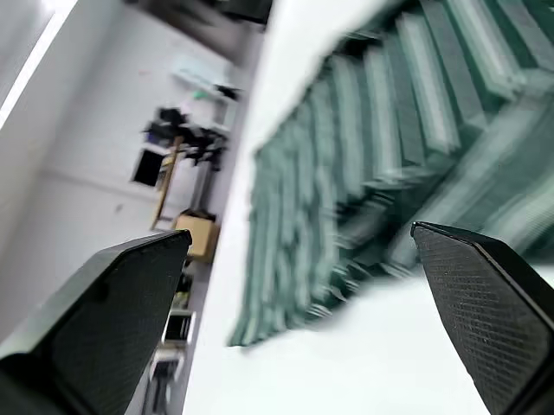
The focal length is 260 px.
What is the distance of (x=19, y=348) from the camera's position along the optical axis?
0.04m

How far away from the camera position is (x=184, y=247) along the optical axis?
0.318 ft

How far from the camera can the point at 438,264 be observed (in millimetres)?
84

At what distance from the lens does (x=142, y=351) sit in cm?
7.1

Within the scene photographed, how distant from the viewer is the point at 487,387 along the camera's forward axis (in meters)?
0.06

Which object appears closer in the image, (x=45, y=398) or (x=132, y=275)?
(x=45, y=398)

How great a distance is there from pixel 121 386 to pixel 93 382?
1.1cm

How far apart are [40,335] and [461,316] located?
9.5 cm

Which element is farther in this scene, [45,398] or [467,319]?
[467,319]

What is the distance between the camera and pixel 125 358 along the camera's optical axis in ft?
0.21

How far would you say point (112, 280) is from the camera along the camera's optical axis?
60 mm

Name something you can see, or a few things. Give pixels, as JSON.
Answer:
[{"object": "striped shirt", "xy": [381, 173]}]

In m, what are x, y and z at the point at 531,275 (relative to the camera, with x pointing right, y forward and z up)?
(0.054, 0.057, -0.012)

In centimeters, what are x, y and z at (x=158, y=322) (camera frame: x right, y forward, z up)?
(-3.8, 7.9, -3.0)

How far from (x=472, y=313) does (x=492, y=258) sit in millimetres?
17

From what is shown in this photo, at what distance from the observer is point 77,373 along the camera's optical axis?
50mm
